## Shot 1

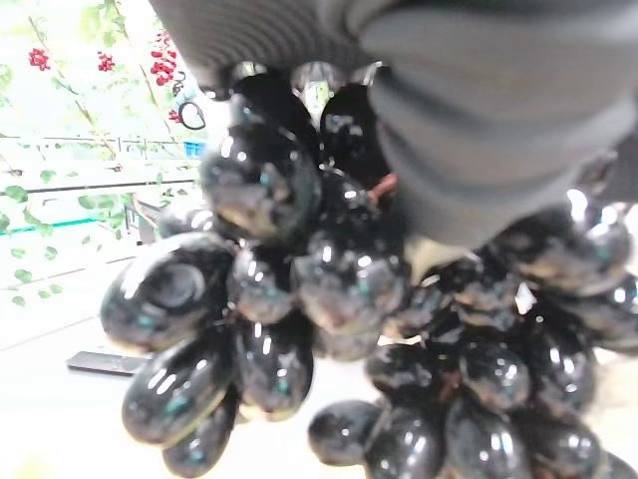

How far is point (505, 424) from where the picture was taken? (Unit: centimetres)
roughly 7.0 centimeters
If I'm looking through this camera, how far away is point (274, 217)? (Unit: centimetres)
roughly 6.2 centimeters
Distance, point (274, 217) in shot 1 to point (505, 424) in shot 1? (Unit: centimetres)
roughly 6.9 centimeters
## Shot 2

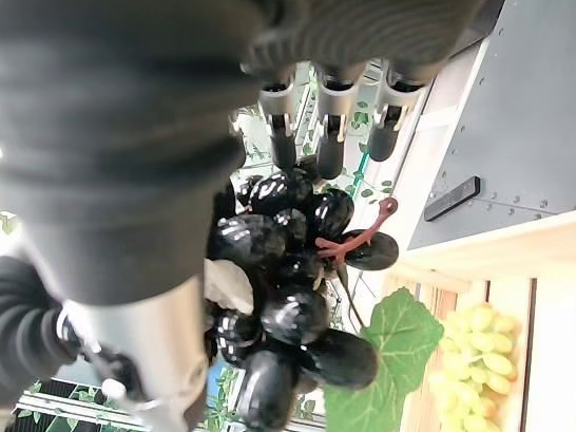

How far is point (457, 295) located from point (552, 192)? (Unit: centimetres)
roughly 16.5 centimeters
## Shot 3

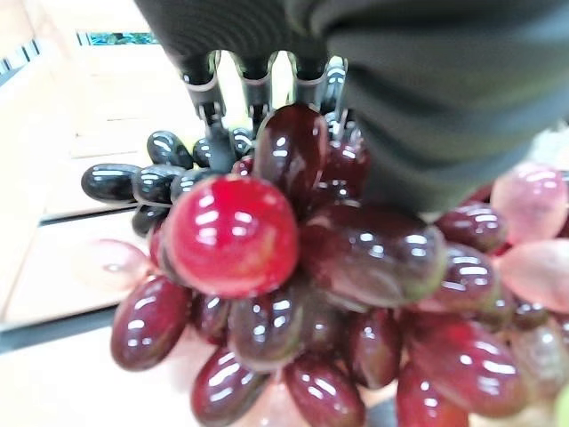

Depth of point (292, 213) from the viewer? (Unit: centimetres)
roughly 8.4 centimeters
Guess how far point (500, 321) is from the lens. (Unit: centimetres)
roughly 9.3 centimeters
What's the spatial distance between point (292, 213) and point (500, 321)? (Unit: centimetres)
roughly 7.9 centimeters
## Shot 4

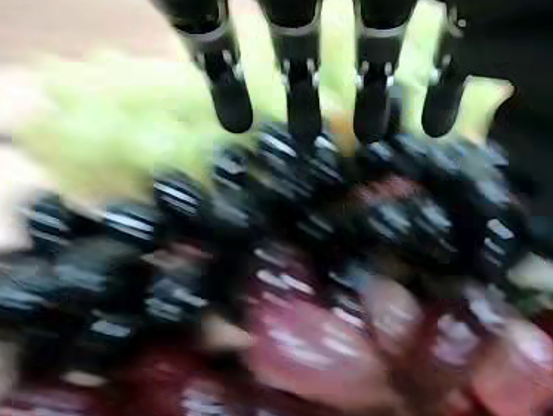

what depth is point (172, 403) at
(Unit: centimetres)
roughly 12.6 centimeters
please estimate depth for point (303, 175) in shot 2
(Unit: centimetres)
roughly 17.7 centimeters
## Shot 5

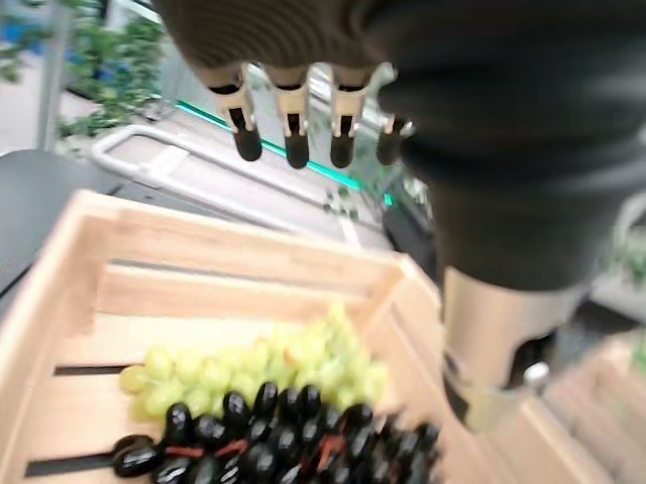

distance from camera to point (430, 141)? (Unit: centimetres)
roughly 6.8 centimeters
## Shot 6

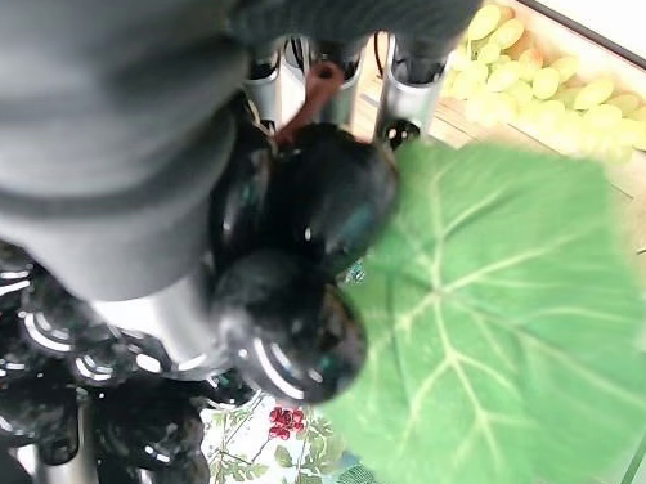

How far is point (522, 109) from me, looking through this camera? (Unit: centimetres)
roughly 35.2 centimeters
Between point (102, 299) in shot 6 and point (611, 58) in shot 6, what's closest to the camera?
point (102, 299) in shot 6
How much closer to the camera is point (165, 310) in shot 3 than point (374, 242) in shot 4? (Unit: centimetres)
3.9 centimeters
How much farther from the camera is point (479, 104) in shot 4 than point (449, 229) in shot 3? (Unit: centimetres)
10.2 centimeters
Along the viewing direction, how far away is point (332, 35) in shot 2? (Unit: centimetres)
roughly 7.6 centimeters
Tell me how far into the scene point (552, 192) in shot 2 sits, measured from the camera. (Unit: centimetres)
roughly 39.6 centimeters
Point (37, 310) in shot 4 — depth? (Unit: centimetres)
roughly 14.8 centimeters
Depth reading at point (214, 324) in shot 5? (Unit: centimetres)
roughly 32.6 centimeters
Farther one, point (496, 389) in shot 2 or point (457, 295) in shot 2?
point (457, 295) in shot 2
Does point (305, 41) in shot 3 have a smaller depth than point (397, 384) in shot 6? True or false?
true
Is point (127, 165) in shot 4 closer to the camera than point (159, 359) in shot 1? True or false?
false
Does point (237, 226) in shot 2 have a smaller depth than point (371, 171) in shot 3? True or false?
false
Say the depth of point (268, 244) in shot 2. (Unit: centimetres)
roughly 12.9 centimeters
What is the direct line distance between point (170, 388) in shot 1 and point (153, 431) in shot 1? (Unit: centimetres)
roughly 0.9 centimeters
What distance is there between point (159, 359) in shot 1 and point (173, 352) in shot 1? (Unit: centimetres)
roughly 0.3 centimeters
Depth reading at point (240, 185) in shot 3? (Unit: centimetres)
roughly 8.0 centimeters
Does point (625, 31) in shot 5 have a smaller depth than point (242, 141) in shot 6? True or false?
true
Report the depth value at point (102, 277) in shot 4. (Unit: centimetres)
roughly 14.7 centimeters
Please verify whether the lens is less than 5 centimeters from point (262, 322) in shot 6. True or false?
false
